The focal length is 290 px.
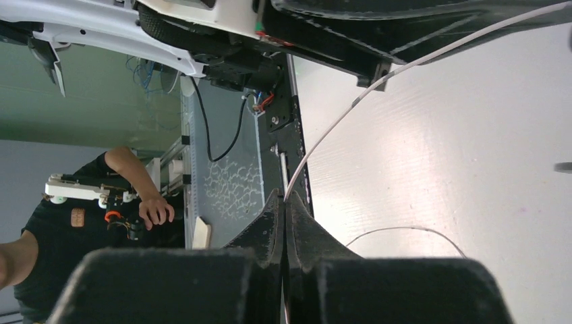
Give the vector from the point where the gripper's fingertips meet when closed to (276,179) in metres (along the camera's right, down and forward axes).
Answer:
(-0.019, 0.014, 0.370)

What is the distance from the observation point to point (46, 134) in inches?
74.19

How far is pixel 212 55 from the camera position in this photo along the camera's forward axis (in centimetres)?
26.8

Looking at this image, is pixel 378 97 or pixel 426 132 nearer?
pixel 426 132

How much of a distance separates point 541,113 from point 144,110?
217.9 centimetres

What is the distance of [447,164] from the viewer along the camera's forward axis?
0.960ft

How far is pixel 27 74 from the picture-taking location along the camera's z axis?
150.2cm

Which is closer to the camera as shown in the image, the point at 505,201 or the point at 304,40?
the point at 304,40

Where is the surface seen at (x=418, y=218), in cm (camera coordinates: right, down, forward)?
(14.1, 6.1, 31.3)

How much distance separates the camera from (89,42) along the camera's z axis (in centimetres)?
35.5

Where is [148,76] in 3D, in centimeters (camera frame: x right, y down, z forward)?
(-39.0, -23.9, 80.8)

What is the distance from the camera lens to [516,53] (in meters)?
0.252

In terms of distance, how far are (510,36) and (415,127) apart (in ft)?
0.373

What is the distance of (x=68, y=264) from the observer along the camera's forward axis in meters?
0.961

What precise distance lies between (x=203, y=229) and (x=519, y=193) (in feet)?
2.196

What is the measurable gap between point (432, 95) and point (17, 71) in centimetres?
197.1

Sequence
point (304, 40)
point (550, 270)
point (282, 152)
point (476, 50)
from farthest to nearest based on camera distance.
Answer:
point (282, 152), point (476, 50), point (550, 270), point (304, 40)

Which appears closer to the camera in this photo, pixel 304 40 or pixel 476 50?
pixel 304 40

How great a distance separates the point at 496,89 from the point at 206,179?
0.661 meters

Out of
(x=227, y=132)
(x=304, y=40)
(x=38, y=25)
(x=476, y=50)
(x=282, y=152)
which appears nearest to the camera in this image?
(x=304, y=40)

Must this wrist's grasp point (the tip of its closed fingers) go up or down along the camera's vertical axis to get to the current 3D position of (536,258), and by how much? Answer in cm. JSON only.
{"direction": "down", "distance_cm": 6.2}

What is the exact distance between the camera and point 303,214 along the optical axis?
0.107 meters

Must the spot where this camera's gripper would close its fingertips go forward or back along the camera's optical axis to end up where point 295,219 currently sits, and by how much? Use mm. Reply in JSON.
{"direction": "back", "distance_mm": 48}

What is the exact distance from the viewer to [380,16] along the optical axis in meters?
0.127

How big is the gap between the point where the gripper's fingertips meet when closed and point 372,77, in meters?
0.092

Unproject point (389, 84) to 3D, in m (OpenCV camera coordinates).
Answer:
(0.122, -0.093, 0.350)

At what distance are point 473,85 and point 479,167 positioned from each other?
7.9 cm
